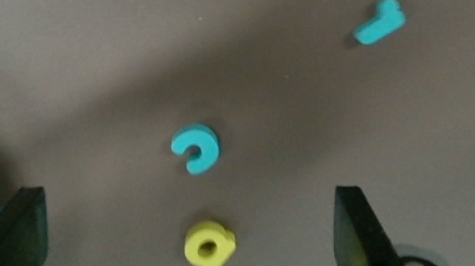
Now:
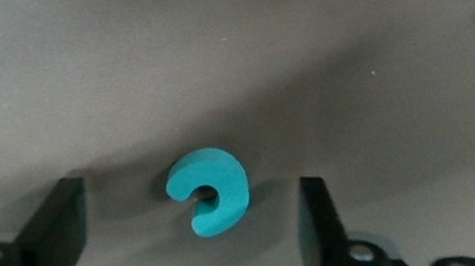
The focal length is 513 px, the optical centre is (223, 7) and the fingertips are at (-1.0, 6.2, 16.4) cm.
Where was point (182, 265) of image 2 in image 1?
[181, 189]
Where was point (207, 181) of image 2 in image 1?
[195, 142]
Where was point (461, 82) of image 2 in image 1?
[337, 80]
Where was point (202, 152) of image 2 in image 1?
[192, 126]
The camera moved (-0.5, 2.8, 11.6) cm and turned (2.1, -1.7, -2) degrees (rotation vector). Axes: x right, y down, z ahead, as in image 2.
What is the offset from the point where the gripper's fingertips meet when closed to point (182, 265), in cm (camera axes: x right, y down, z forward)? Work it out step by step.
Same point in image 1: (181, 189)
Lens distortion: small
Corrected for the turn = (181, 189) rotated by (-2.1, 1.7, 2) degrees = (189, 209)
Parallax in y = 209 − 265 = -56 px
Pixels from centre = 209 − 7 = 202 px
Depth = (focal length × move down − pixels from centre × move ahead) ÷ parallax = (513 × 2.8 − 202 × 11.6) ÷ (-56) = (1436.4 − 2343.2) ÷ (-56) = -906.8 ÷ (-56) = 16.2 cm
Right of the camera = (x − centre x) × depth ÷ focal length = (182 − 223) × 16.2 ÷ 513 = -1.3 cm
Down from the camera = (y − centre y) × depth ÷ focal length = (265 − 7) × 16.2 ÷ 513 = 8.1 cm
Offset = (right, down, depth) − fingertips = (-1.3, 8.1, 16.2) − (-1.0, 6.2, 16.4) = (-0.3, 1.9, -0.2) cm
Would closing now pinch that exact spot? no
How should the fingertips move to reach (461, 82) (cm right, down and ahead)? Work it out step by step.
Same point in image 1: (337, 80)
Lens distortion: small
Corrected for the turn = (337, 80) rotated by (-2.1, 1.7, 2) degrees = (351, 104)
Parallax in x = 351 − 461 = -110 px
Pixels from centre = 351 − 223 = 128 px
Depth = (focal length × move right − pixels from centre × move ahead) ÷ parallax = (513 × (-0.5) − 128 × 11.6) ÷ (-110) = (-256.5 − 1484.8) ÷ (-110) = -1741.3 ÷ (-110) = 15.8 cm
Right of the camera = (x − centre x) × depth ÷ focal length = (461 − 223) × 15.8 ÷ 513 = 7.3 cm
Down from the camera = (y − centre y) × depth ÷ focal length = (82 − 7) × 15.8 ÷ 513 = 2.3 cm
Offset = (right, down, depth) − fingertips = (7.3, 2.3, 15.8) − (-1.0, 6.2, 16.4) = (8.3, -3.9, -0.6) cm
Would closing now pinch that exact spot? no
